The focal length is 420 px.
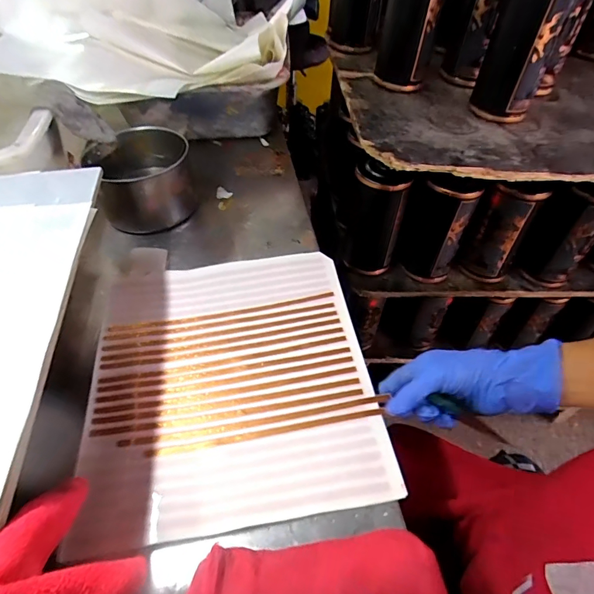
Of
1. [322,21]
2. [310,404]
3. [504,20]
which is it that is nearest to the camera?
[310,404]

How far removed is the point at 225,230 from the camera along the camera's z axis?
1.927ft

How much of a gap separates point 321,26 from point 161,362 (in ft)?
6.687

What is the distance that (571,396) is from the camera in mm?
348

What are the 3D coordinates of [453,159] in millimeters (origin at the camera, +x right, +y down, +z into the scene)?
(189, -166, 502)

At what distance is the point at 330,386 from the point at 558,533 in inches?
8.10

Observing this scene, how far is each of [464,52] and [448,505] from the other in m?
0.612

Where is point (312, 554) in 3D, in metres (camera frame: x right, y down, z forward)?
(0.011, 0.175, 0.282)

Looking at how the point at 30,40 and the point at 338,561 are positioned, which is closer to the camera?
the point at 338,561

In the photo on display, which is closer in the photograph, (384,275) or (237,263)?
(237,263)

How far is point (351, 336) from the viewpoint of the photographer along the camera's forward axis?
0.447m

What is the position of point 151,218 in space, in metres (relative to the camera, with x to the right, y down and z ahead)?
(-0.202, -0.109, 0.577)

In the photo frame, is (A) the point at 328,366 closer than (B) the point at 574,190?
Yes

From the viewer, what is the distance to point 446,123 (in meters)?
0.575

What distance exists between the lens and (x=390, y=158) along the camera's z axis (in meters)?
0.494

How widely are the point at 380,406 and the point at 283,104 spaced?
75.92 inches

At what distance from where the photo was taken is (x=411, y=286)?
0.647m

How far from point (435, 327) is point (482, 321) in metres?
0.079

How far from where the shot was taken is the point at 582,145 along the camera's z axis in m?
0.542

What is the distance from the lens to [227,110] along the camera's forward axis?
2.313ft

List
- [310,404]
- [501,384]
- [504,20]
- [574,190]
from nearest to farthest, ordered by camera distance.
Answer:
1. [501,384]
2. [310,404]
3. [504,20]
4. [574,190]

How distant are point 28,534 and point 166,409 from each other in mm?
177

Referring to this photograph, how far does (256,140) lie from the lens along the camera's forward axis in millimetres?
755
